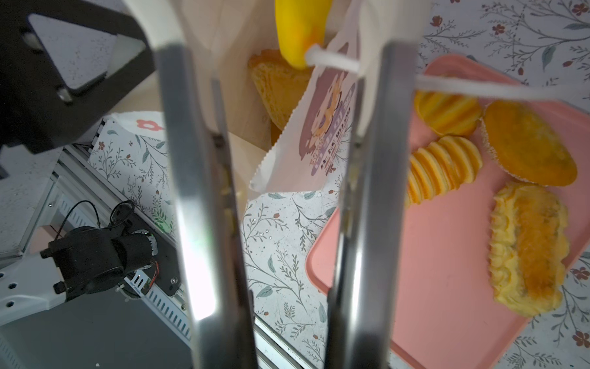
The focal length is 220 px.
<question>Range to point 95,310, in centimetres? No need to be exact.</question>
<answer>Depth: 47 centimetres.</answer>
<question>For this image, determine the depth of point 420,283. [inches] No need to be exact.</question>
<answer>Maybe 13 inches.</answer>
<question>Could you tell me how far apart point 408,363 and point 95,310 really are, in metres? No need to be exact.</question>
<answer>~0.60 metres</answer>
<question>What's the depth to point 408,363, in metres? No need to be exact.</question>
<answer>0.32 metres or so.</answer>
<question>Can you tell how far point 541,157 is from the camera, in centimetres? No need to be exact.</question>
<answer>Looks like 25 centimetres.</answer>
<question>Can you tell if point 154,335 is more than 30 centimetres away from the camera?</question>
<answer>yes</answer>
